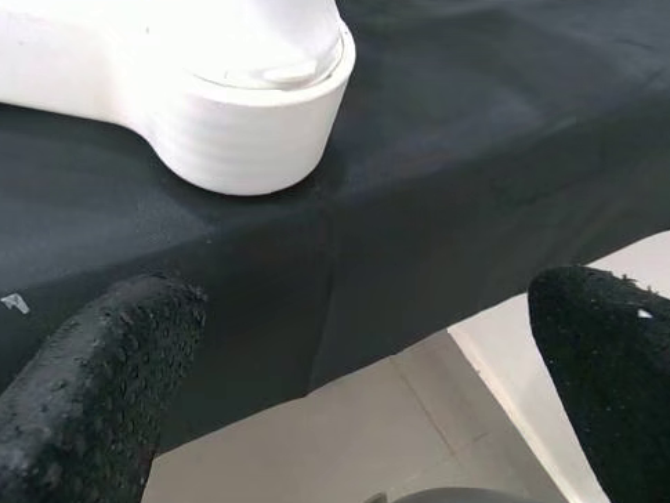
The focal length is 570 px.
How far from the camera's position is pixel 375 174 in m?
0.180

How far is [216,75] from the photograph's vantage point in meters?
0.138

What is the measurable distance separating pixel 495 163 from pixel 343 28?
0.081 meters

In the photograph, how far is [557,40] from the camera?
0.242 meters

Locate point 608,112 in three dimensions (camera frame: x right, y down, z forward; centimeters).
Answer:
(10.8, -5.5, 22.6)

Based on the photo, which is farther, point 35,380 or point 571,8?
point 571,8

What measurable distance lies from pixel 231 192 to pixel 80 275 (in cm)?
4.7

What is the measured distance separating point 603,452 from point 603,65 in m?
0.202

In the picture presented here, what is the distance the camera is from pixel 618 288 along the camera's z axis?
0.086 m

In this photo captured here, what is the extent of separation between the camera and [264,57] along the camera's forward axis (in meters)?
0.138

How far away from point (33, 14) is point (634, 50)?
235 mm

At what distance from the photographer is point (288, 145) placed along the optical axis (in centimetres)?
15.2

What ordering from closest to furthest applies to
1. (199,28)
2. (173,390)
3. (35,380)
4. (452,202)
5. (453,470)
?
(35,380) → (173,390) → (199,28) → (452,202) → (453,470)

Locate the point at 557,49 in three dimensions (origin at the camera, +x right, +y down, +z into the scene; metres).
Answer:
(0.093, -0.085, 0.238)

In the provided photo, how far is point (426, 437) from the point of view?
2.928 feet

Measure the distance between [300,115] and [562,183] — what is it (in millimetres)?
138

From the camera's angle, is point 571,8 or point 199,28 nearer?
point 199,28

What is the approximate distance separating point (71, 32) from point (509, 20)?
7.14 inches

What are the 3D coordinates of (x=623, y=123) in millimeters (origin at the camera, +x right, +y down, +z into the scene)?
(118, -52, 234)

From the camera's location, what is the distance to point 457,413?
0.923m

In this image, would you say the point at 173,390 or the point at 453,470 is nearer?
the point at 173,390

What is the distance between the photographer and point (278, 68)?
0.139 m

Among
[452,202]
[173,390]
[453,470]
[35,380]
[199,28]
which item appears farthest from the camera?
[453,470]
